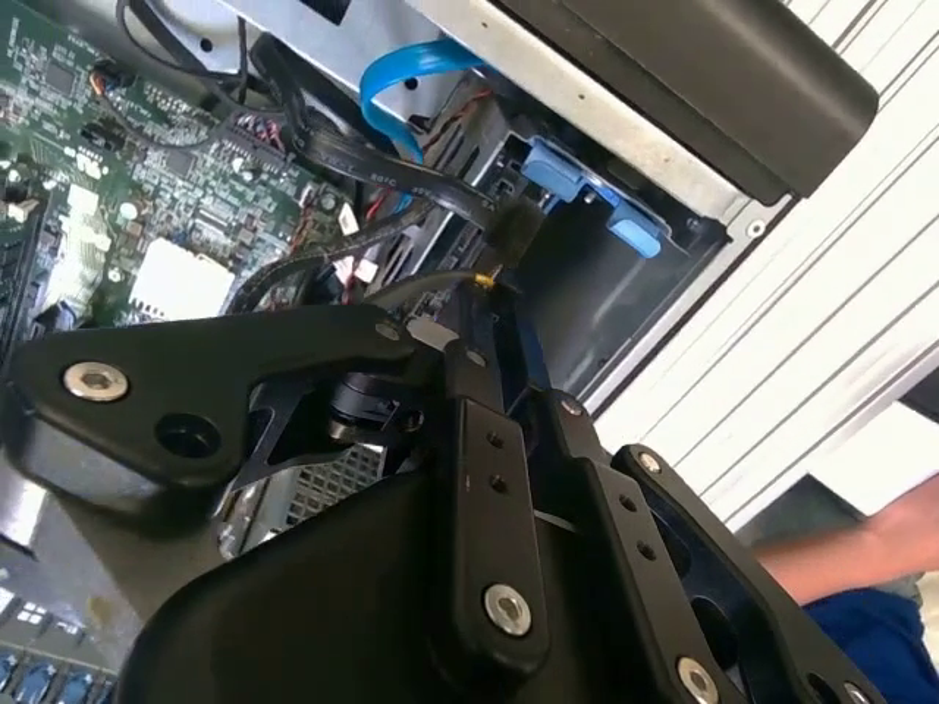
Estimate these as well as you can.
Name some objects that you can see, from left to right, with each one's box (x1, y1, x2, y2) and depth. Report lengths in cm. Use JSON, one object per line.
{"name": "green circuit board", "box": [0, 0, 343, 299], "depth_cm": 30.6}
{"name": "blue ribbon cable", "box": [359, 40, 483, 163], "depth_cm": 14.2}
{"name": "blue plastic latch", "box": [521, 141, 584, 202], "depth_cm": 15.7}
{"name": "blue plastic latch", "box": [607, 201, 663, 258], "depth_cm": 16.5}

